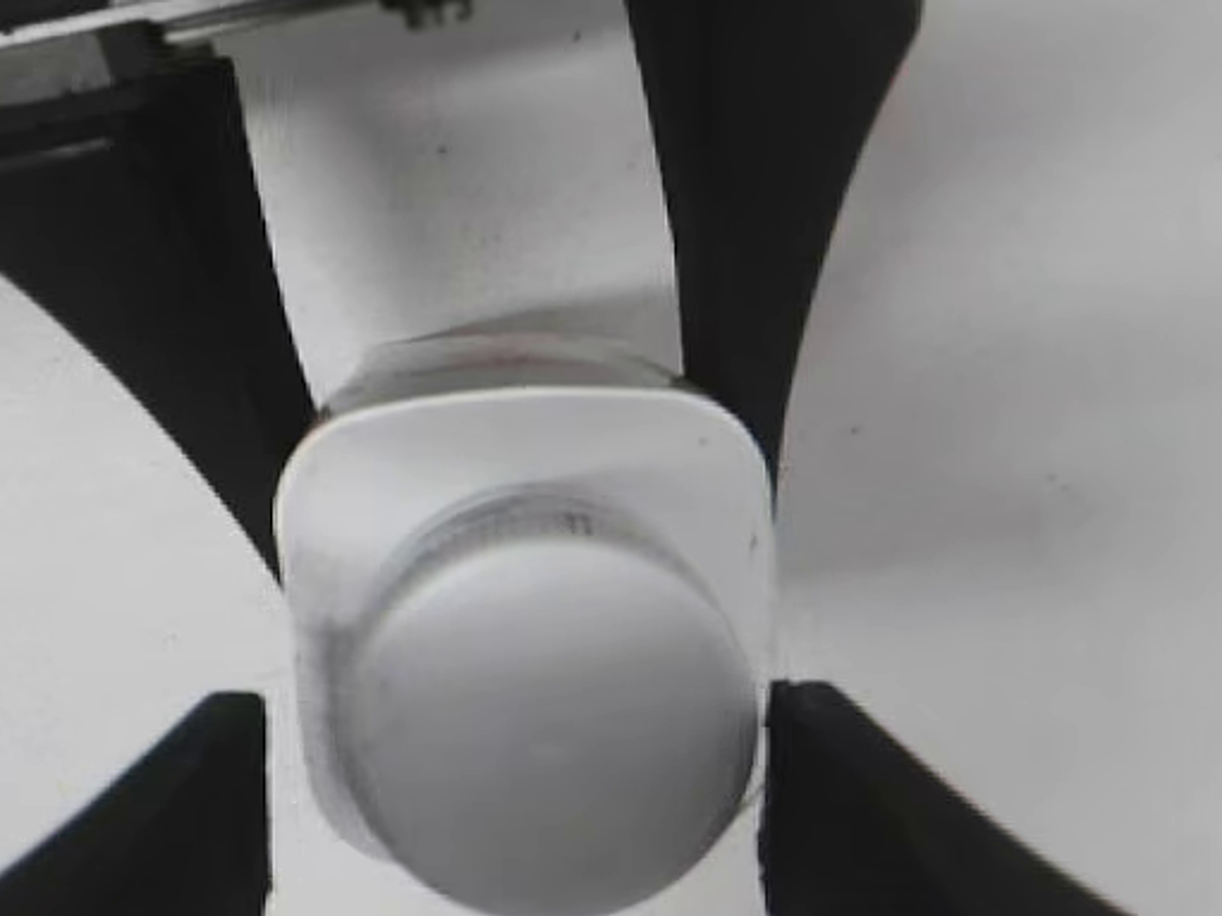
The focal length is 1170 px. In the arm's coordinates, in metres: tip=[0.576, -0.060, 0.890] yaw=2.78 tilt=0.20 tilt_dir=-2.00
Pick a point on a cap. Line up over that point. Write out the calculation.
Cap: at (551, 742)
Where the gripper would land: (520, 777)
Error right in the image ≈ 0.002 m
Error up in the image ≈ 0.012 m
Image right, in the arm's axes = (cos(yaw), sin(yaw)) = (cos(2.78), sin(2.78)) = (-0.935, 0.354)
Image up, in the arm's axes = (-sin(yaw), cos(yaw)) = (-0.354, -0.935)
Move = error right * image right + error up * image up = 0.002 * (-0.935, 0.354) + 0.012 * (-0.354, -0.935) = (-0.006, -0.011) m
New position = tip + move = (0.576, -0.060) + (-0.006, -0.011) = (0.570, -0.071) m
Length of the move = sqrt((-0.006)^2 + (-0.011)^2) = 0.013 m
Lined up to begin with (within 0.02 m)? 0.013 < 0.02, so yes
